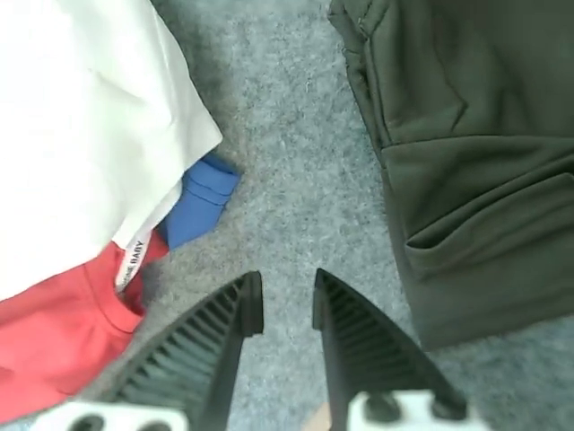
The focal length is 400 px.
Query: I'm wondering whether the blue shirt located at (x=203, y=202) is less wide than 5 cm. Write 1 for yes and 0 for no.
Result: 1
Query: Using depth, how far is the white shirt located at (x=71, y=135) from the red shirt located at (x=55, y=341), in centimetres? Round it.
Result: approx 12 cm
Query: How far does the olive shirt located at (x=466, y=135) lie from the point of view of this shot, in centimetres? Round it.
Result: It's roughly 20 cm from the lens.
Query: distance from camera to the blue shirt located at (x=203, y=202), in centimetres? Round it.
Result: About 21 cm from the camera.
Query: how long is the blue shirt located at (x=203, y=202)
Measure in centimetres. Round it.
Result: My estimate is 5 cm.
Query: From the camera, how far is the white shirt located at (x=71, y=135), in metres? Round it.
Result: That's 0.15 m.
